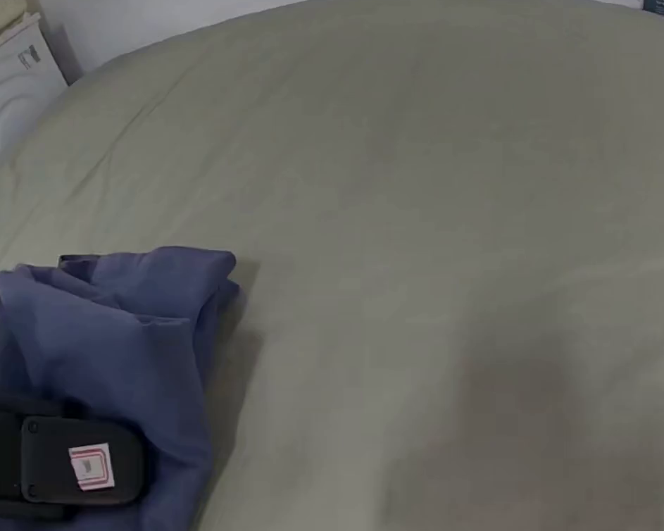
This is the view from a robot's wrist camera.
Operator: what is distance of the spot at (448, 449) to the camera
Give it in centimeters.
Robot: 14.3 cm
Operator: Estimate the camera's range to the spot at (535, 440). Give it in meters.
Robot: 0.134 m
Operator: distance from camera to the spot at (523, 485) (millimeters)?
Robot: 125 mm
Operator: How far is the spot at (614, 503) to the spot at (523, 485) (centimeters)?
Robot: 4.0 cm
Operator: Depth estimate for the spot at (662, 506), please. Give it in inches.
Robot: 3.8 in
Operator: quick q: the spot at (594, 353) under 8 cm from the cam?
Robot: no
